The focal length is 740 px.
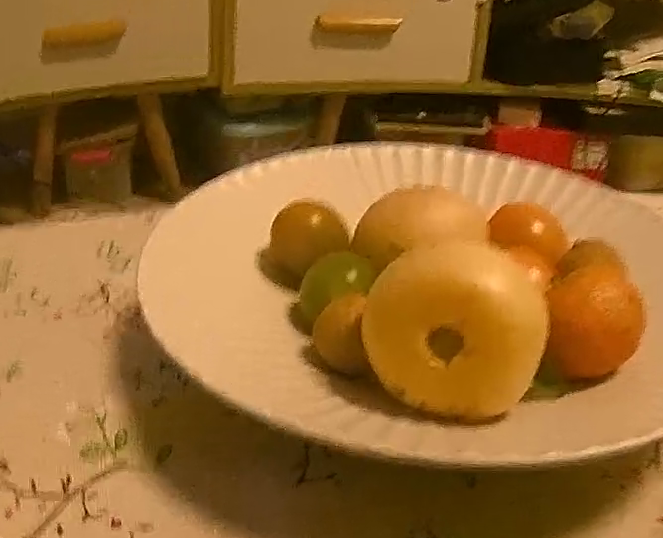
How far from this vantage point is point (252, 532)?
196 mm

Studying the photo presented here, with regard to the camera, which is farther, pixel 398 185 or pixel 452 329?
pixel 398 185

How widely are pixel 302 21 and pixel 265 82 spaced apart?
0.108m

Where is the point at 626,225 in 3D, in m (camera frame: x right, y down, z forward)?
(0.125, -0.022, 0.299)

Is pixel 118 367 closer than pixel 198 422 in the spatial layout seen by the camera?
No

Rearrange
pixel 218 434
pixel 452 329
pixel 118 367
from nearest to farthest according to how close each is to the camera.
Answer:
pixel 452 329 → pixel 218 434 → pixel 118 367

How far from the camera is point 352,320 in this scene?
0.227 metres

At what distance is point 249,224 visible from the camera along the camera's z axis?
11.65 inches

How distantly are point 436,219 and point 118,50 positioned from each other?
35.70 inches

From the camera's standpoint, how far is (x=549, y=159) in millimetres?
1220

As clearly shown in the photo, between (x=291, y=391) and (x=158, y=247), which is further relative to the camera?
(x=158, y=247)

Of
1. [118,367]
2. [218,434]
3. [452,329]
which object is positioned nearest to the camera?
[452,329]

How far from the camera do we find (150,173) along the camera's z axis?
1.206 meters

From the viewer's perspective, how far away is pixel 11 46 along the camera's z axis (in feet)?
3.264

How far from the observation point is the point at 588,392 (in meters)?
0.219

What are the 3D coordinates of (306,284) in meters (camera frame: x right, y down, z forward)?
(-0.009, 0.005, 0.255)

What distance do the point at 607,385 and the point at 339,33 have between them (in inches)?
37.12

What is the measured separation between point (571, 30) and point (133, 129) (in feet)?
2.284

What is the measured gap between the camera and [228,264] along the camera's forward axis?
0.894ft

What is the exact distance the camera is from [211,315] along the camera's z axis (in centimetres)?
24.0

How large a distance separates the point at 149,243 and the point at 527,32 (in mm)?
988

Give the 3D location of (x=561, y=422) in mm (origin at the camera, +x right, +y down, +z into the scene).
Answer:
(64, 42, 196)

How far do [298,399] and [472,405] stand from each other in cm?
4.8
